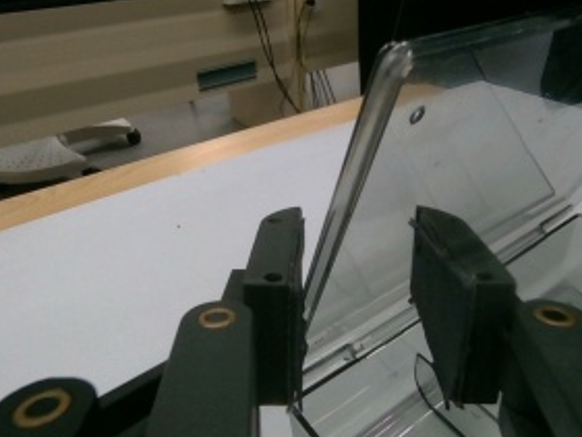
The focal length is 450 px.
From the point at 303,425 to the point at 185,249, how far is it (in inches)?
6.99

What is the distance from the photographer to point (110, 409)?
0.064 meters

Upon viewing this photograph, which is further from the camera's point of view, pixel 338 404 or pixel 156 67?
pixel 156 67

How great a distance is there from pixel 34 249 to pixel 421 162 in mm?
291

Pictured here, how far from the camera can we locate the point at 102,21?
1.205 m

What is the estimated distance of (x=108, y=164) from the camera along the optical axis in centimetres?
174.8

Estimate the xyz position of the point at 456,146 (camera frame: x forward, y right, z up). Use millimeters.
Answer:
(107, 40, 18)

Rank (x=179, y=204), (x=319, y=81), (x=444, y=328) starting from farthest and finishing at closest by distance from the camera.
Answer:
1. (x=319, y=81)
2. (x=179, y=204)
3. (x=444, y=328)

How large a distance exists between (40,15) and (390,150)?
1.317 metres

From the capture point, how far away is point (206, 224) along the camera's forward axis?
1.045 feet

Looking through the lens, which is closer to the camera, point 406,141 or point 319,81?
point 406,141

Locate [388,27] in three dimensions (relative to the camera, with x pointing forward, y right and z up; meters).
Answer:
(1.337, 0.294, 0.576)

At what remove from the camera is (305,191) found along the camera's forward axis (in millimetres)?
348

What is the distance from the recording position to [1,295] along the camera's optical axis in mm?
269

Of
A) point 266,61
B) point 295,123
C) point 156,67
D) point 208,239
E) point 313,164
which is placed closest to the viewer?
point 208,239

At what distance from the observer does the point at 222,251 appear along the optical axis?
11.46 inches

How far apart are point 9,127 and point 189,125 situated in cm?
93.1

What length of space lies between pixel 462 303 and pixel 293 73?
1.571 meters

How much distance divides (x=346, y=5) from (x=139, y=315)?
1.520 m

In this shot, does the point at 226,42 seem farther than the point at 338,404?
Yes

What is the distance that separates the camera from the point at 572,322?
65 mm

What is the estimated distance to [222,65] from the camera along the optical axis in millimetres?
1428

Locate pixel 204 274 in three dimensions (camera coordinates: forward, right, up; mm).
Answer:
(272, -52, -34)
